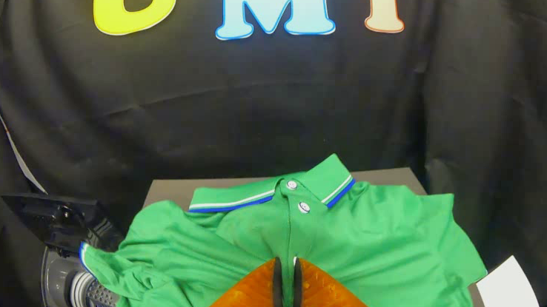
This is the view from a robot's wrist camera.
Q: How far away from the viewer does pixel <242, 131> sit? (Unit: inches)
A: roughly 31.6 in
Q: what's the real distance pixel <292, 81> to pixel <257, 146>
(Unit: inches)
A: roughly 11.1 in
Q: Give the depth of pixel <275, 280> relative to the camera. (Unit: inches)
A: roughly 4.4 in
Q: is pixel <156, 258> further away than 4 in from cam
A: yes
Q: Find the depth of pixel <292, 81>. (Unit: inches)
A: roughly 28.5 in
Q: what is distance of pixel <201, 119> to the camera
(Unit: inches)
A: roughly 29.7 in
